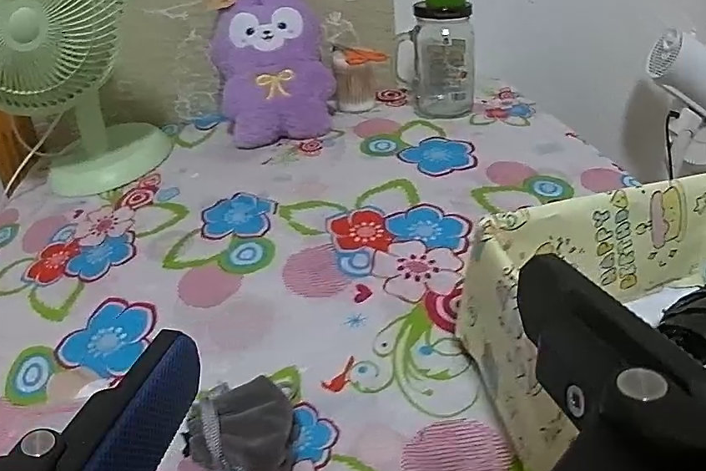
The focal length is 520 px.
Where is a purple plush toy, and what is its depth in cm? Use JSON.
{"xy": [265, 43], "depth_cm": 57.8}
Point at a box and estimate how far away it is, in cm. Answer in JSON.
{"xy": [705, 229], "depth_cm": 31.2}
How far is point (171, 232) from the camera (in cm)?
44.2
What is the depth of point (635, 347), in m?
0.069
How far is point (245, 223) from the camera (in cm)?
45.1
